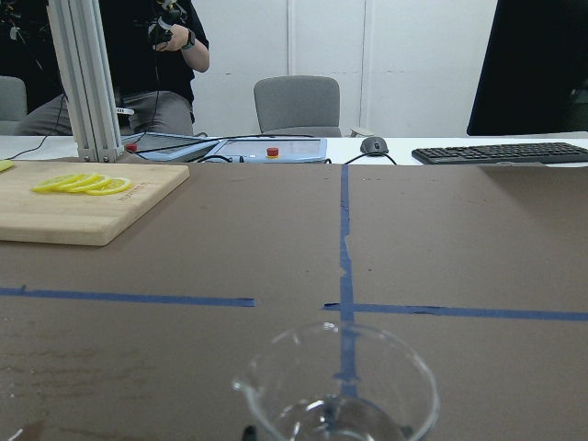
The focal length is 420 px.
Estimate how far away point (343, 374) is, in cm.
25.7
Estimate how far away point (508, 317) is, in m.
0.310
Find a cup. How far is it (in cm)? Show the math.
Location: (332, 381)
Opposite edges: (233, 381), (435, 381)
Size in pixels = 435 - 233 = 202 px
Actual size ~ 11.9 cm
Depth = focal length * actual size / size in pixels = 420 * 11.9 / 202 = 24.7 cm
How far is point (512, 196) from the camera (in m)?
0.547
